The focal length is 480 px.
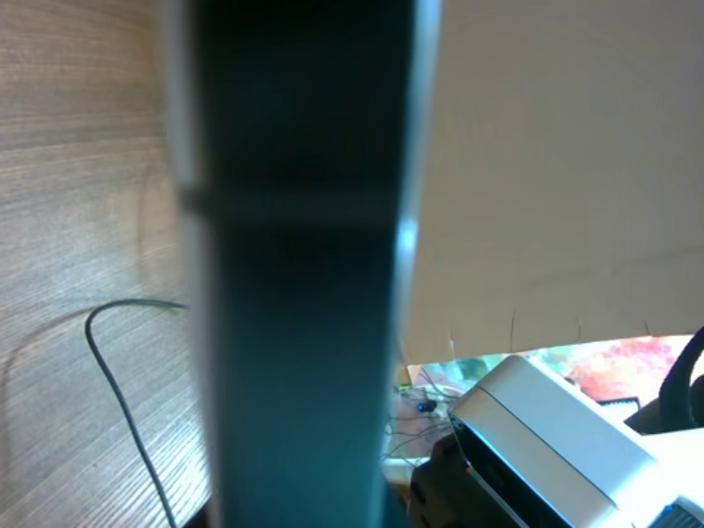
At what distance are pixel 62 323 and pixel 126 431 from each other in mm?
108

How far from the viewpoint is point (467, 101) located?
805mm

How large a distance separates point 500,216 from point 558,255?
0.115 metres

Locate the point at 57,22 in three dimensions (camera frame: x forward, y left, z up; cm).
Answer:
(40.1, 26.2, 21.6)

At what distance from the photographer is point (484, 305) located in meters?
0.907

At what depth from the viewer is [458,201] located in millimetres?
853

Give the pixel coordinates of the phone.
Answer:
(301, 264)

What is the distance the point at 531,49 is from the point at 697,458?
2.568ft

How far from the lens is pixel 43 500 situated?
1.031ft

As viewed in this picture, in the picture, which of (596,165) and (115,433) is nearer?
(115,433)

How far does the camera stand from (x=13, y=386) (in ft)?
1.019

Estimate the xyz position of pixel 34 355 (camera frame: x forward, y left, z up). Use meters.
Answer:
(0.328, 0.233, -0.068)

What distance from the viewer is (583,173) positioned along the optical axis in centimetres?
78.4

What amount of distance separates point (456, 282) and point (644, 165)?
342 mm

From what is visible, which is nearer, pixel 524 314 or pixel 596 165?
pixel 596 165

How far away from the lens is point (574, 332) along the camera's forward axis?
34.76 inches

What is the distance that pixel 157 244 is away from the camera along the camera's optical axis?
45.6 cm

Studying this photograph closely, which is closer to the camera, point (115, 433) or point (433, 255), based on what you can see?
point (115, 433)
